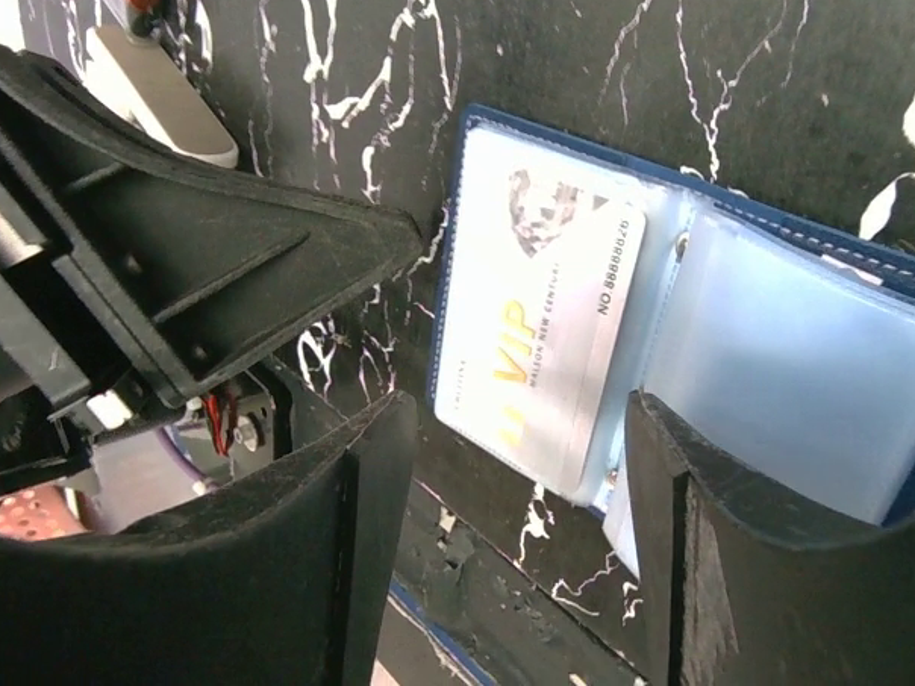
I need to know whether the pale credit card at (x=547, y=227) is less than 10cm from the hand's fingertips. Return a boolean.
True
